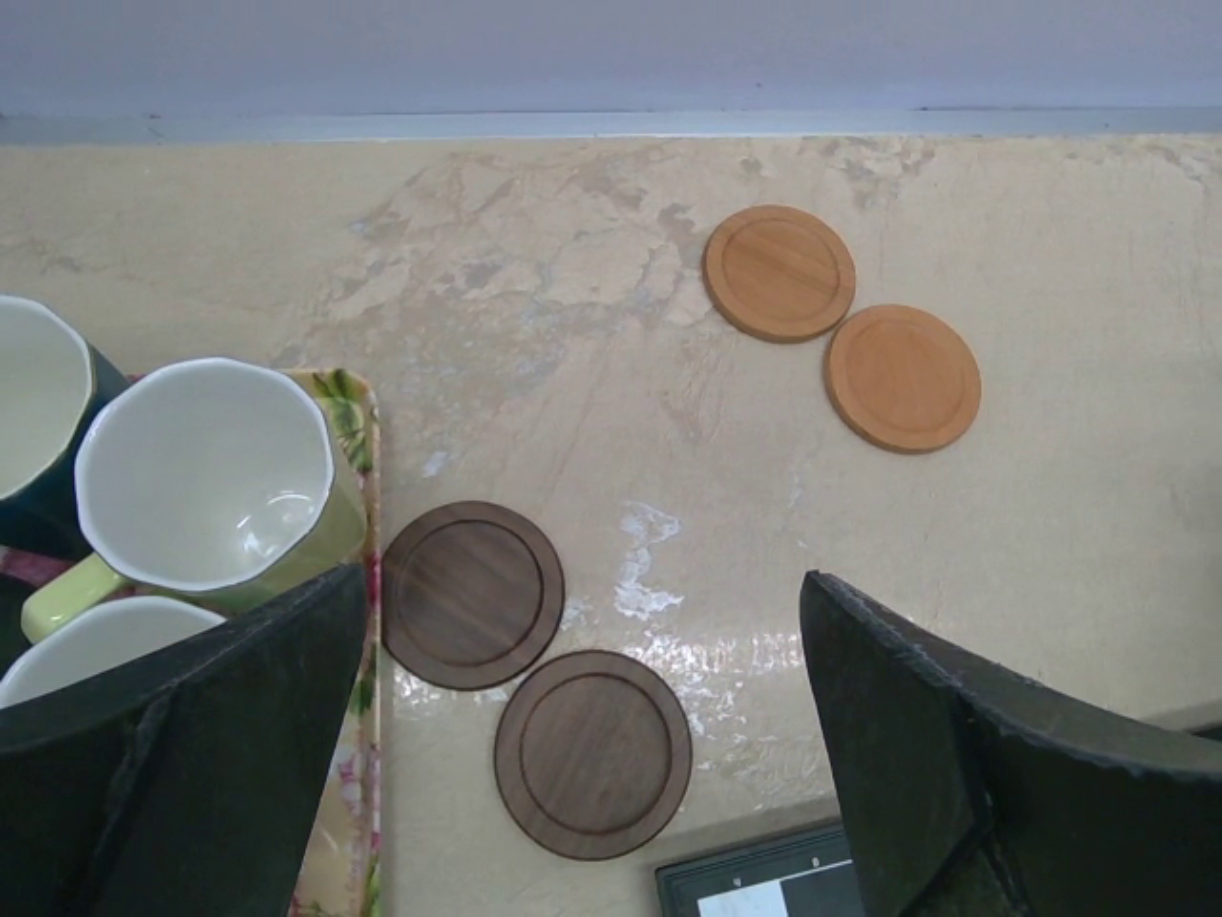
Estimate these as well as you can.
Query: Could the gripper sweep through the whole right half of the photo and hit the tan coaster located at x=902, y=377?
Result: yes
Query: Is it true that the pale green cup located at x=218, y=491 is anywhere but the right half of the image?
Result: yes
